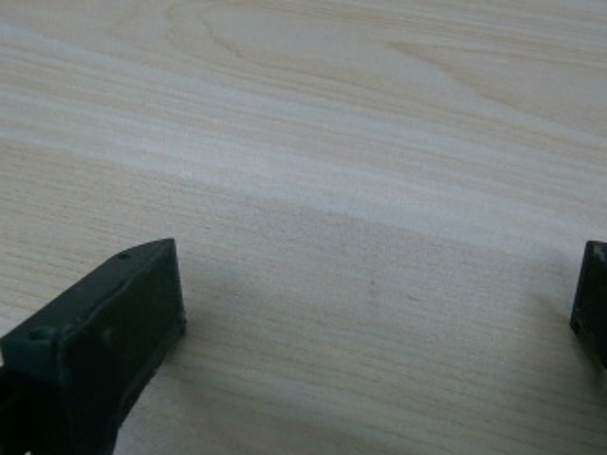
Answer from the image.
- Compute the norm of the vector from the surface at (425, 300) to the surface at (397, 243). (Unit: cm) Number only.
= 1.6
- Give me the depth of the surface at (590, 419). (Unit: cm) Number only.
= 8.4
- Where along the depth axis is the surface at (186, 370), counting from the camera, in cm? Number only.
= 9.7
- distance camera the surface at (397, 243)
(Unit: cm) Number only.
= 10.6
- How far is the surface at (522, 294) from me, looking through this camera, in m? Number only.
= 0.098
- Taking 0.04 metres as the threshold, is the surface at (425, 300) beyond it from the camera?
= yes
